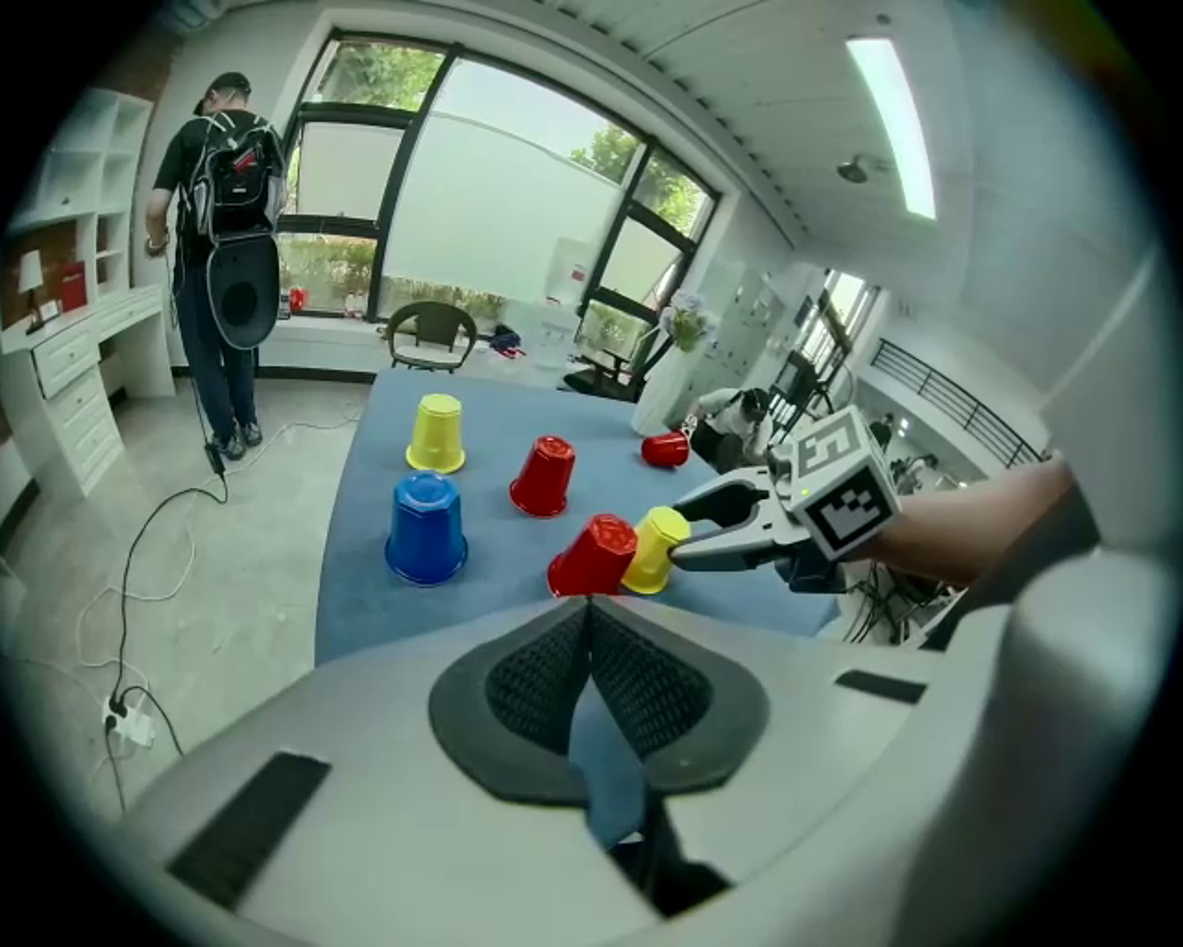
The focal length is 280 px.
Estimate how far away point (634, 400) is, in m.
1.887
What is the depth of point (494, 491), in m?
0.334
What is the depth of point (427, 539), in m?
0.191
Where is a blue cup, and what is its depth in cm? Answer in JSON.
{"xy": [426, 548], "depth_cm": 19.4}
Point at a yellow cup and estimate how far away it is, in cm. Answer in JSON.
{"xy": [662, 528], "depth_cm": 26.4}
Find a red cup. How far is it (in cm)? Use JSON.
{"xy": [594, 566], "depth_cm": 22.6}
